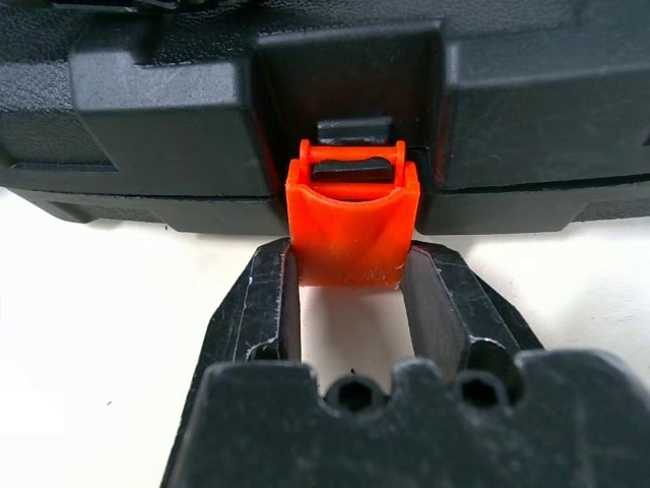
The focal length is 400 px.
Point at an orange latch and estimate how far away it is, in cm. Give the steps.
Position in the image: (352, 197)
Endpoints: (288, 213), (414, 214)
Apparent size = sqrt((414 - 288)^2 + (214 - 213)^2) = 126 px
True size: about 2.8 cm
Depth = focal length * true size / apparent size = 400 * 2.8 / 126 = 8.9 cm
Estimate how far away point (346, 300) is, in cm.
11.2
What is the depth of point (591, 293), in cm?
10.7
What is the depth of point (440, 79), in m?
0.068
